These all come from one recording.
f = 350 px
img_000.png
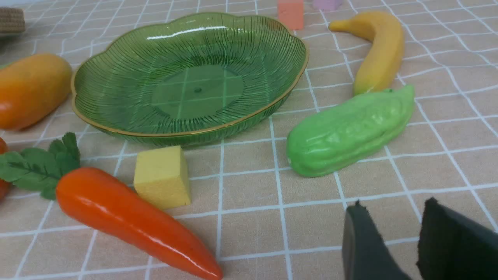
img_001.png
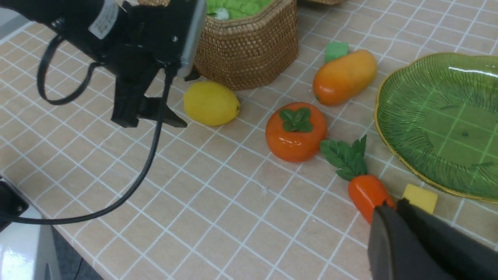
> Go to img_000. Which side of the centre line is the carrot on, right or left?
Left
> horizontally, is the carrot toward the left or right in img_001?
Right
